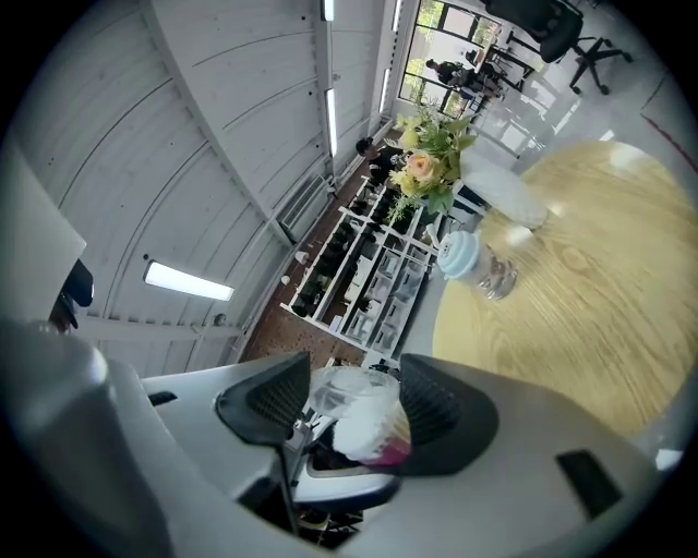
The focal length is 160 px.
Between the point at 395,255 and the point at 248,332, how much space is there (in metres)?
3.127

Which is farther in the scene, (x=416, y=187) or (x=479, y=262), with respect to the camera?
(x=416, y=187)

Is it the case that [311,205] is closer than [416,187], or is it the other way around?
[416,187]

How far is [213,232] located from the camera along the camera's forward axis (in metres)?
1.626

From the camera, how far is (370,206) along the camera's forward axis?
9.820 ft

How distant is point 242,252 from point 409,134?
2.800 metres

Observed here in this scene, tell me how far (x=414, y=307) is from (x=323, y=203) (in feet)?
9.383

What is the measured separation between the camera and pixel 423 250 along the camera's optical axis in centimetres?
274.3

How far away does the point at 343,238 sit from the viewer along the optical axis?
8.982ft

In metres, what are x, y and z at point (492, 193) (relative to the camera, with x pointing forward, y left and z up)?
(0.213, -0.232, 0.140)

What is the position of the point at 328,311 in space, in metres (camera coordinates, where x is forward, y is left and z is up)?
(2.761, 0.454, -0.610)

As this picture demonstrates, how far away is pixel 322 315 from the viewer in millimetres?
2676

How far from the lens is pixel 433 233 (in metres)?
0.266

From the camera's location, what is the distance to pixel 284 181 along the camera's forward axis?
7.847ft

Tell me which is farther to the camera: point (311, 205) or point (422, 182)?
point (311, 205)

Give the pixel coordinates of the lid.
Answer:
(346, 393)

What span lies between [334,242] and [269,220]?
1.072 meters

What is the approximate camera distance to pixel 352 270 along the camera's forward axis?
110.79 inches
